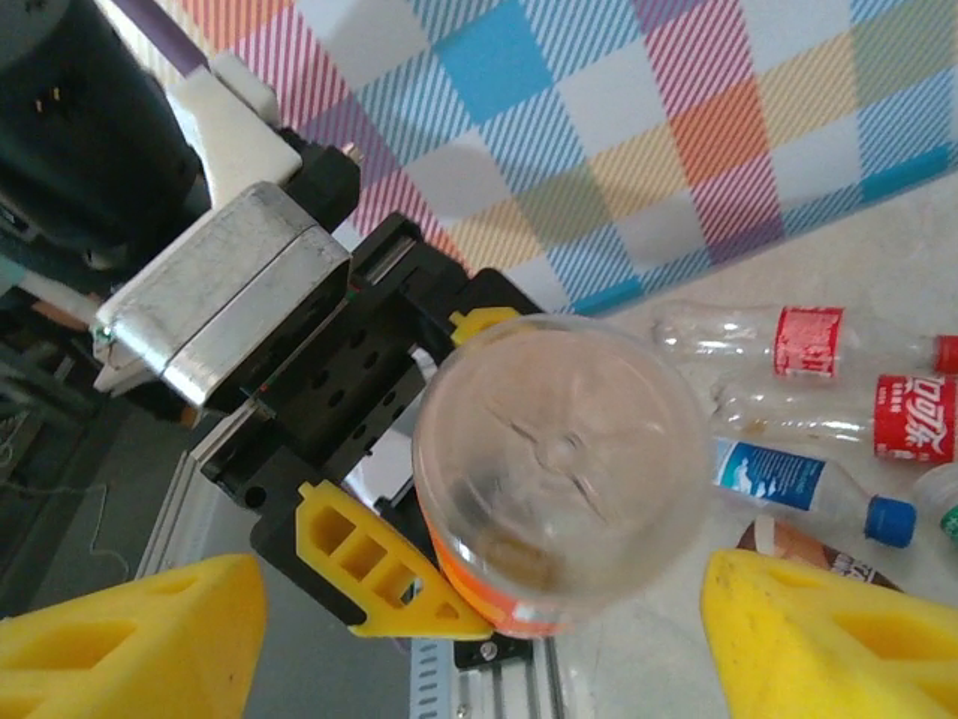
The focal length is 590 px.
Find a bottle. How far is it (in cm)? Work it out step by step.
Position in the image: (810, 490)
Edge pixels: (804, 523), (820, 460)
Size in the image = sqrt((820 - 804)^2 + (523 - 460)^2) = 65 px
Real size: about 4.6 cm
Depth = focal length * real size / size in the image = 590 * 4.6 / 65 = 41.8 cm
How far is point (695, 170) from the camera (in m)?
0.63
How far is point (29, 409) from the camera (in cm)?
250.4
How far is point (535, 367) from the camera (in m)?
0.11
